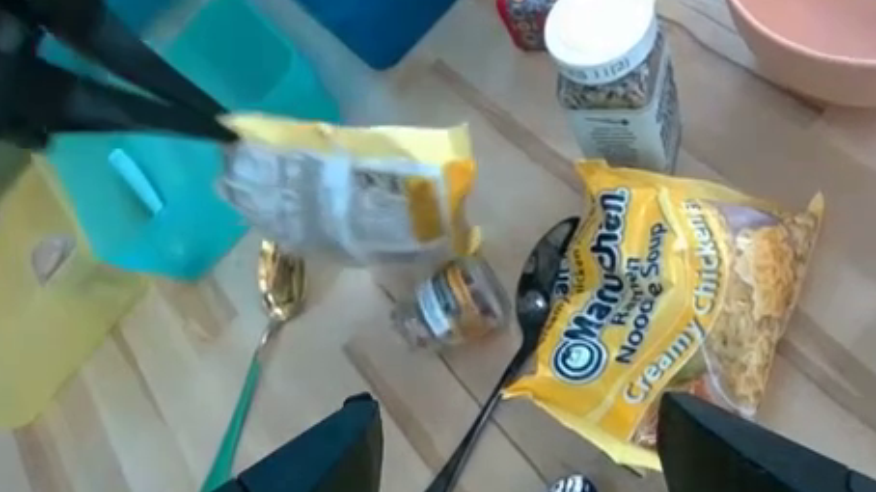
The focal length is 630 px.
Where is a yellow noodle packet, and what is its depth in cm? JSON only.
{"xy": [682, 271], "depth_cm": 25.9}
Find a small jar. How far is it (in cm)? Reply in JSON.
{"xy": [454, 309], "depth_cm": 32.2}
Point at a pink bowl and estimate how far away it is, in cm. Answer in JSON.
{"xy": [871, 43], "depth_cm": 30.6}
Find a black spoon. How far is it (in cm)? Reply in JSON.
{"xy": [541, 269], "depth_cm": 32.3}
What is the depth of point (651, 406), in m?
0.264
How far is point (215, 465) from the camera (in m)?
0.400
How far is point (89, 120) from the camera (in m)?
0.222
